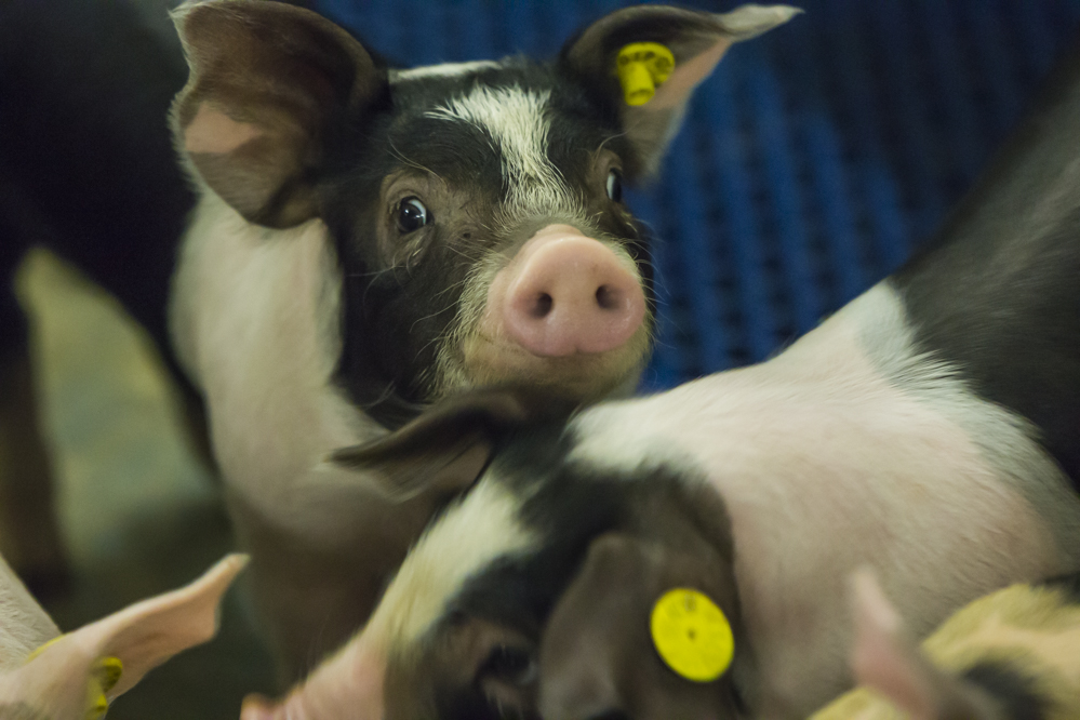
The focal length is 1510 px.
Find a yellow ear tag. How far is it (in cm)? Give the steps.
Location: (692, 635)
Edges: (665, 592), (719, 676)
Size in the image = sqrt((719 - 665)**2 + (676 - 592)**2) = 100 px
Real size ~ 2.8 cm
Depth = focal length * real size / size in the image = 1510 * 2.8 / 100 = 42.3 cm
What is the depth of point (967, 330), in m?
0.528
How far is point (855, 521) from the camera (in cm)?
47.5
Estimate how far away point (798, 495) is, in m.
0.473
